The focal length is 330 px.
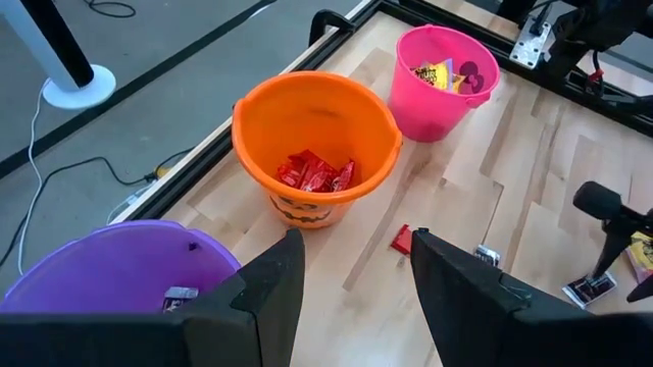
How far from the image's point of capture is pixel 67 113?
1467 mm

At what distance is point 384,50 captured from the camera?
2.063ft

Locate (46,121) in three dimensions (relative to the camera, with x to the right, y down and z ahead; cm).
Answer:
(-123.9, -28.4, 143.1)

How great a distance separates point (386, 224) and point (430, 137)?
0.543 feet

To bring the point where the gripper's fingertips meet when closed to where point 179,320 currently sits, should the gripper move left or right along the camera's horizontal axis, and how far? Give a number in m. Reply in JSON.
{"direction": "left", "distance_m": 0.026}

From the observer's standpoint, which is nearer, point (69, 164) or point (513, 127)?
point (513, 127)

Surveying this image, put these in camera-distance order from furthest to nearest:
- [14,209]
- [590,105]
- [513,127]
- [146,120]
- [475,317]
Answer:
[146,120]
[14,209]
[590,105]
[513,127]
[475,317]

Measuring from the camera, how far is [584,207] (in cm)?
38.3

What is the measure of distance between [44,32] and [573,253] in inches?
69.35

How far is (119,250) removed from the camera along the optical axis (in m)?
0.266

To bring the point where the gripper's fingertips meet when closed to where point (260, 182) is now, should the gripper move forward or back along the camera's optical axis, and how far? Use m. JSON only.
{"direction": "forward", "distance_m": 0.185}

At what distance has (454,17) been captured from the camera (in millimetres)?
693

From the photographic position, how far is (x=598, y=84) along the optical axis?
61.9 cm

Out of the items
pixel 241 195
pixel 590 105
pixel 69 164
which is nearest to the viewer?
pixel 241 195

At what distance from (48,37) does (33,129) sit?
407 mm

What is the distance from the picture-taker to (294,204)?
328mm

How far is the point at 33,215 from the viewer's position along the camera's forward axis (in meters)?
1.217

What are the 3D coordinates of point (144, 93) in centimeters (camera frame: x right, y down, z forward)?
(-89.1, -45.0, 157.9)

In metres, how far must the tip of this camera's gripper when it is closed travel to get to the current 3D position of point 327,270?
0.297

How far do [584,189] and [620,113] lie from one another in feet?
1.127

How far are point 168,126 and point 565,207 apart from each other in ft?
4.946

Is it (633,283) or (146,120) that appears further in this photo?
(146,120)

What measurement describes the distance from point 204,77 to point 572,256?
169.7cm

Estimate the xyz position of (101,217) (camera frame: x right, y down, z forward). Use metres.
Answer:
(-0.865, 0.117, 1.243)

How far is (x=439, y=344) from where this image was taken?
8.6cm

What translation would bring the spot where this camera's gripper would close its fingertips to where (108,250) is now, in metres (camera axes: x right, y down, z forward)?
(-0.186, 0.032, 0.152)

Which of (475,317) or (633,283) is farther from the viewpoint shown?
(633,283)
